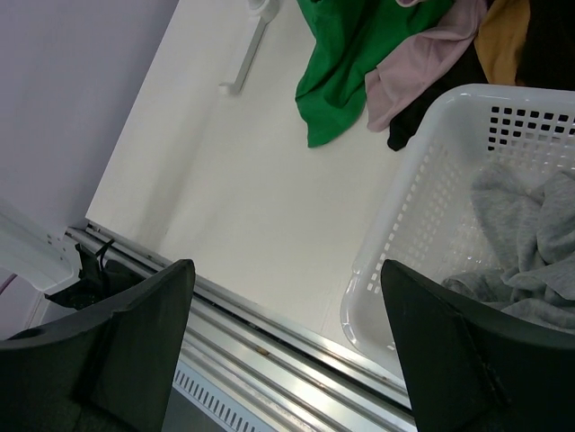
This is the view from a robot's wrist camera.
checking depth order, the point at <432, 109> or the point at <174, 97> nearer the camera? The point at <432, 109>.
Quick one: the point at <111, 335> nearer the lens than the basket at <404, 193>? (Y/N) Y.
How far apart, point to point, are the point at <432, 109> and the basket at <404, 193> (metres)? 0.085 m.
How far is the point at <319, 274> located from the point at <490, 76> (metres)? 0.301 m.
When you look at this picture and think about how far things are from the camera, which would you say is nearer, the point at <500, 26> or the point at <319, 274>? The point at <500, 26>.
